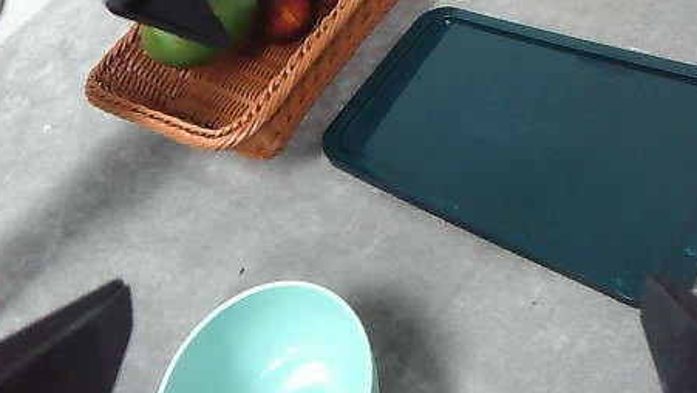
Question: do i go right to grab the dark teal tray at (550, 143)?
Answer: yes

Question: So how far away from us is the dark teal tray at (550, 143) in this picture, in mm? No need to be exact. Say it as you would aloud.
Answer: four hundred forty-seven millimetres

